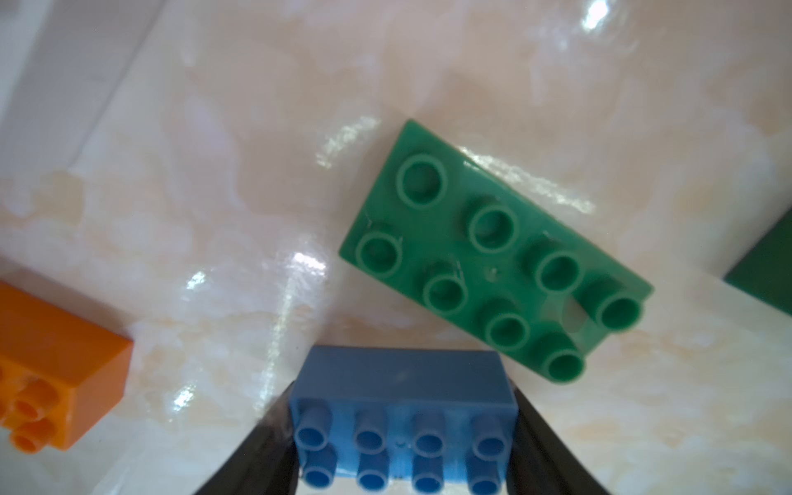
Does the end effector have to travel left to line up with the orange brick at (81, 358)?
Yes
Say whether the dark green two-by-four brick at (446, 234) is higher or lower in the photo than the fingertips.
Higher
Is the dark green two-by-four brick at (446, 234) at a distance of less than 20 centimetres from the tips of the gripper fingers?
Yes
